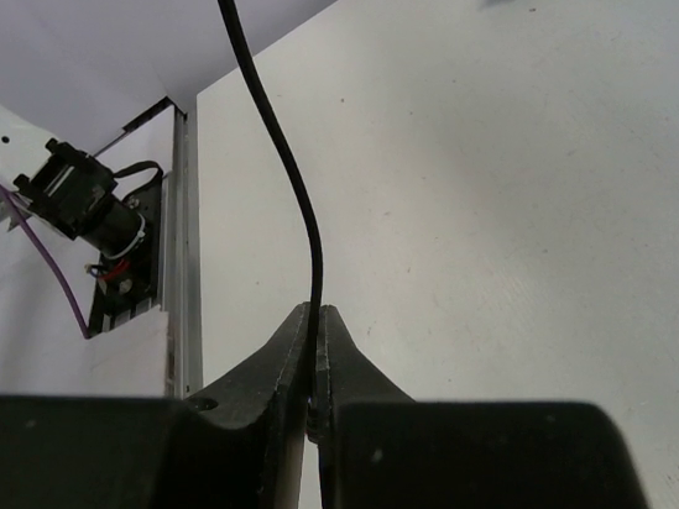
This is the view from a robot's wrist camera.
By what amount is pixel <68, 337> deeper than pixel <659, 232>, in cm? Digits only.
25.7
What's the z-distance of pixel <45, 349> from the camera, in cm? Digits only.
56.8
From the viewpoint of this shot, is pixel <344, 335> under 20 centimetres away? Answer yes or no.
Yes.
